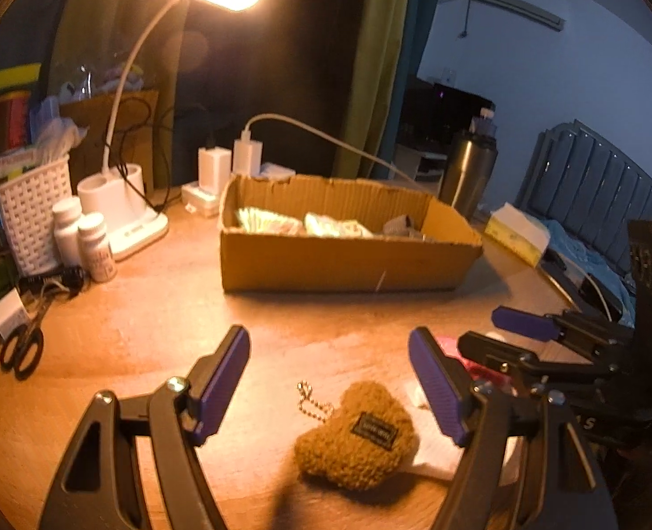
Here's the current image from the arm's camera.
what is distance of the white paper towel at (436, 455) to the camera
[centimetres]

Around 12.6 cm.

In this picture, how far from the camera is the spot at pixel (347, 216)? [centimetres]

Around 33.6 cm.

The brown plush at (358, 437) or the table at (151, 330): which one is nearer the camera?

The brown plush.

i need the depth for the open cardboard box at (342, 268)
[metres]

Around 0.232 m.

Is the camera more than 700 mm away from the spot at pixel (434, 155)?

Yes.

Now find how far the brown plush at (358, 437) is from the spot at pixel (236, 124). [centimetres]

Around 76.1 cm.

